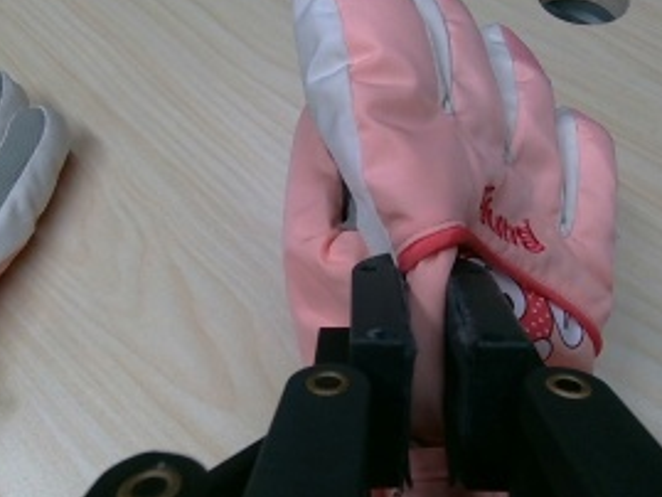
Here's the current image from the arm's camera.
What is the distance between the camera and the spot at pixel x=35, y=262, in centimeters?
Approx. 23.4 centimetres

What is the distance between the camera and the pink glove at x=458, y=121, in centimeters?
Approx. 11.3 centimetres

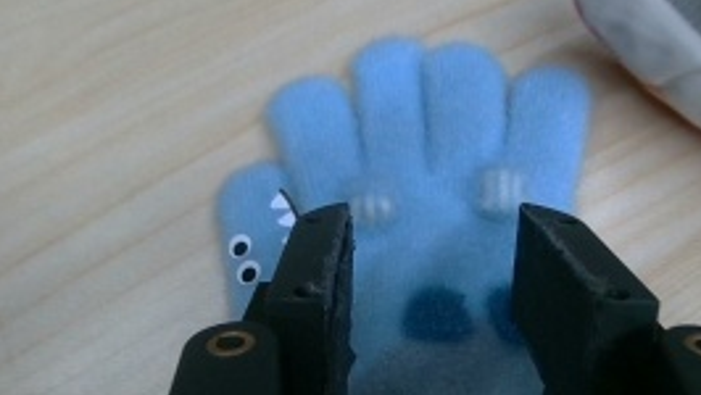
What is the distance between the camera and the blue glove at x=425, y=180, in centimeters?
Approx. 13.1 centimetres

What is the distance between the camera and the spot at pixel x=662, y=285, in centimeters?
Approx. 11.8 centimetres

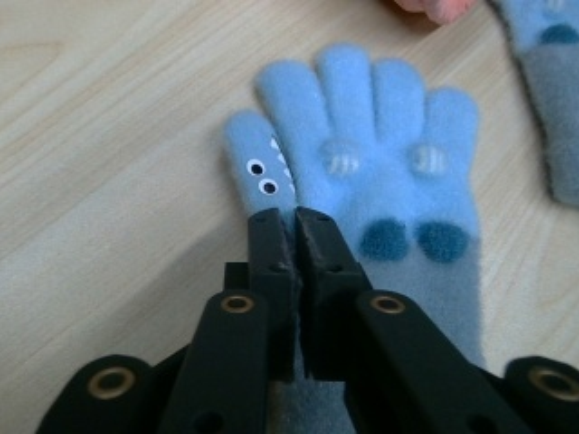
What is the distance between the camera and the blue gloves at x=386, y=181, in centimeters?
Approx. 12.6 centimetres

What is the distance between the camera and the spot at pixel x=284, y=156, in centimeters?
Approx. 11.3 centimetres

